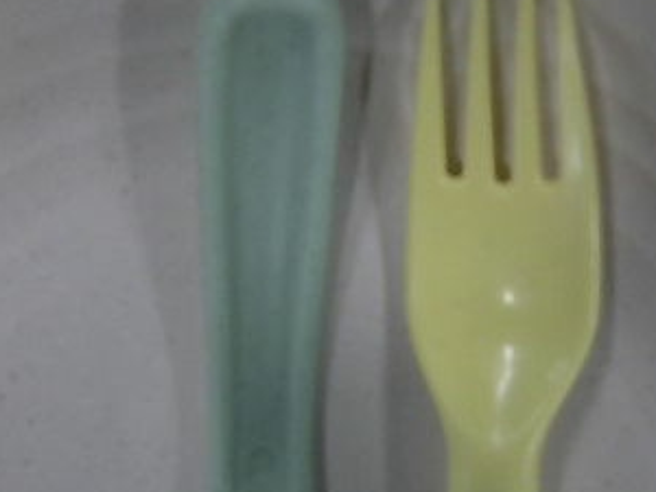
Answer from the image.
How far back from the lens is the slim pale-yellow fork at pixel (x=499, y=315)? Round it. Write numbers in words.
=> Five inches.
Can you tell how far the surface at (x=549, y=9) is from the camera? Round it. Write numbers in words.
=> Five inches.
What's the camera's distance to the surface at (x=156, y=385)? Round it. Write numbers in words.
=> Six inches.
